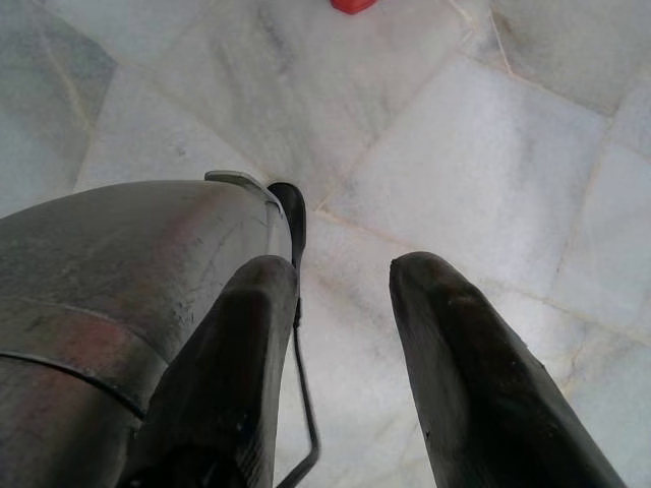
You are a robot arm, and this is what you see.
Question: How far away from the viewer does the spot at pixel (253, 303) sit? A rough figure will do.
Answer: Roughly 3 in

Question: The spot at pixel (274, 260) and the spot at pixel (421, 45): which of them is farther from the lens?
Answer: The spot at pixel (421, 45)

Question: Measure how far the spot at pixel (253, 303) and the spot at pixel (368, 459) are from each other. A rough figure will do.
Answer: Roughly 27 in

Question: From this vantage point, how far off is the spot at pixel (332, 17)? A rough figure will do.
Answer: Roughly 23 in

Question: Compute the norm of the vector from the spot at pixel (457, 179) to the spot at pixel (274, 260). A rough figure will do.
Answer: Roughly 23 in

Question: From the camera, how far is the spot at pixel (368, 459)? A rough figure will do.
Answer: Roughly 26 in

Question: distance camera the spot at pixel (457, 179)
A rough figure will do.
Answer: Roughly 24 in

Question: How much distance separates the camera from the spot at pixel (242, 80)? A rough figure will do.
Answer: Roughly 24 in

